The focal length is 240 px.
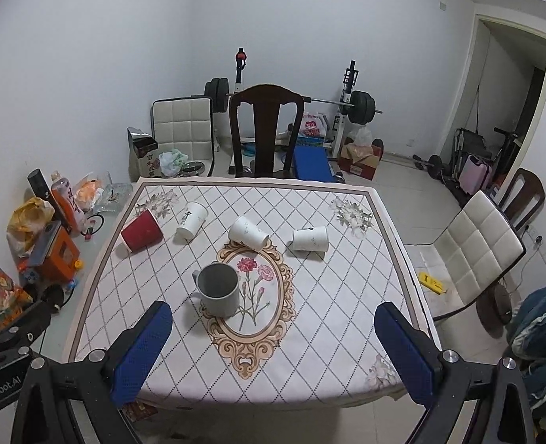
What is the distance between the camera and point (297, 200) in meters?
0.813

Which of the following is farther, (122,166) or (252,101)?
(252,101)

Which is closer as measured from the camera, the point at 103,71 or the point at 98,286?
the point at 98,286

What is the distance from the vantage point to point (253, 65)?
200.9 cm

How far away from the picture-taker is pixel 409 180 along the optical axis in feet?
8.087

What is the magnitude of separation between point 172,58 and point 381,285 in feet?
6.647

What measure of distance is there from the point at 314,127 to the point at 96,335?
2.218 m

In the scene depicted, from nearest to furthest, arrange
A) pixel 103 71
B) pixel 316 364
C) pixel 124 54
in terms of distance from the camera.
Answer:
1. pixel 316 364
2. pixel 103 71
3. pixel 124 54

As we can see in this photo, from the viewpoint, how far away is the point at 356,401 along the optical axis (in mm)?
415

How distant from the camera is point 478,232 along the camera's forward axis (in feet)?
2.749

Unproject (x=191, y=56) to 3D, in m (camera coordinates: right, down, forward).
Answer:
(-0.784, -1.613, 1.865)

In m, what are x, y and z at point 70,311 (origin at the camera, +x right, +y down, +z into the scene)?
(-0.537, 0.227, 0.447)

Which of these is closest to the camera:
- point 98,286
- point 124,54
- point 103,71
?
point 98,286

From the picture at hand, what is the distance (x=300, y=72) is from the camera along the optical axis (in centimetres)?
208.2

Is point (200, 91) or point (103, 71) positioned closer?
point (103, 71)

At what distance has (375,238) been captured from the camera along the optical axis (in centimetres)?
71.4

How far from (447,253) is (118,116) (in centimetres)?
181.9

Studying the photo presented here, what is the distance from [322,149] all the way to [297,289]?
1.819 m

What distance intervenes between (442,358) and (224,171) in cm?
226.3

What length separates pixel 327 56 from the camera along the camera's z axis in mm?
1964

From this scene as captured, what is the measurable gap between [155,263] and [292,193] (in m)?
0.499

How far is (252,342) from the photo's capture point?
1.533 ft

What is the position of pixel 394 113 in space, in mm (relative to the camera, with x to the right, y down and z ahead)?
(1386, -1268, 2364)
